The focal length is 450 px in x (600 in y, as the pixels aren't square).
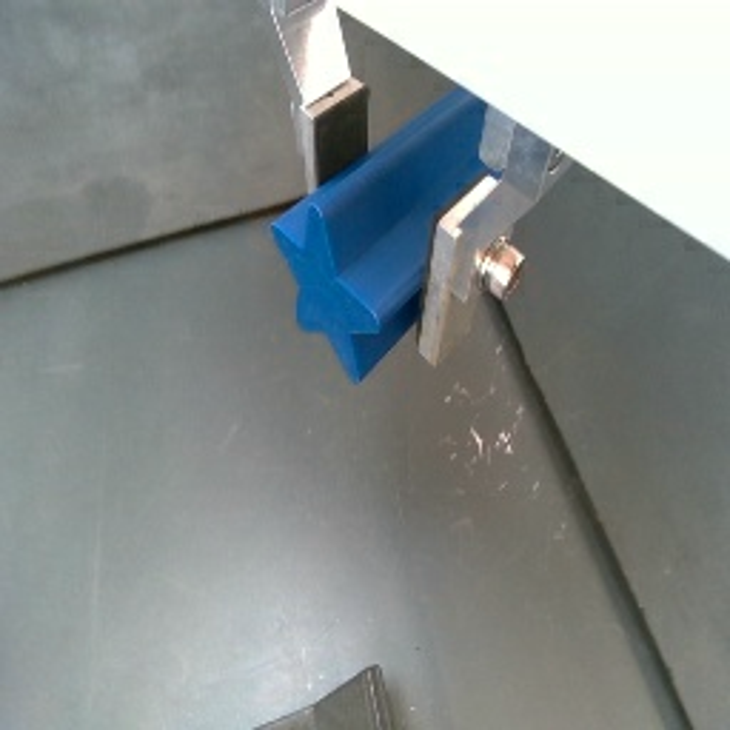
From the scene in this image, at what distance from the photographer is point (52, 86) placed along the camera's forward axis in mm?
298

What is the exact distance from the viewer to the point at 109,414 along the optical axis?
269mm

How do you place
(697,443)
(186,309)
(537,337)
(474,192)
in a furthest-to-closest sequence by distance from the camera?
(186,309)
(537,337)
(697,443)
(474,192)

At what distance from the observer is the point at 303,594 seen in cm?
21.9

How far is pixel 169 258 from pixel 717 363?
327 millimetres

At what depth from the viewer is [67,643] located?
0.702 feet

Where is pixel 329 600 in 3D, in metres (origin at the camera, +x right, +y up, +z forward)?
(-0.013, -0.085, 0.217)

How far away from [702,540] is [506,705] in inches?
3.87

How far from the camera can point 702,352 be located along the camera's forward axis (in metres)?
0.198

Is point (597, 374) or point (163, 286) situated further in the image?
point (163, 286)

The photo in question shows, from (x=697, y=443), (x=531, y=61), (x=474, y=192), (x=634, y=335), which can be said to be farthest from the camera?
(x=634, y=335)

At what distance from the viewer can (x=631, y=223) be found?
23.0cm

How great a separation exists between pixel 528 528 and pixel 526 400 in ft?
0.191

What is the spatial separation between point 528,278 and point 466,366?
0.055 m

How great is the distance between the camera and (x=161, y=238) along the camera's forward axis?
1.080 feet

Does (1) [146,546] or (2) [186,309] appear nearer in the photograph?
(1) [146,546]

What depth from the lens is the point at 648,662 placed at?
19.8 cm

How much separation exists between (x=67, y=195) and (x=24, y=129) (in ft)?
0.127

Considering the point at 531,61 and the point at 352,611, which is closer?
the point at 531,61

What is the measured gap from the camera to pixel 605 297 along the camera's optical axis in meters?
0.232

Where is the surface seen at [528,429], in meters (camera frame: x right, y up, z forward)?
(0.097, -0.026, 0.251)

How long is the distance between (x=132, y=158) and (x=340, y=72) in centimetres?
23.7

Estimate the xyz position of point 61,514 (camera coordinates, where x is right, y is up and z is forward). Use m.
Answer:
(-0.162, -0.060, 0.243)
